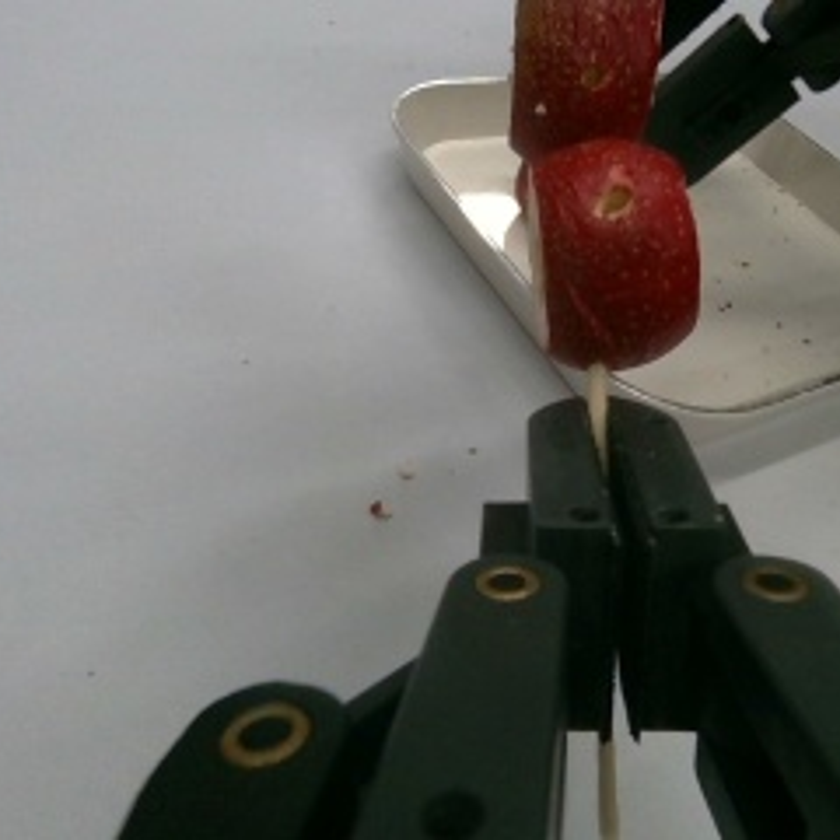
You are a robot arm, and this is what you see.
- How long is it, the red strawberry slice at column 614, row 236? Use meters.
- approx. 0.027 m
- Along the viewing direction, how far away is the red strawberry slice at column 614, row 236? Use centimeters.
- approx. 8.7 cm
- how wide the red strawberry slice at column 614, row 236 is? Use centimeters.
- approx. 1.9 cm
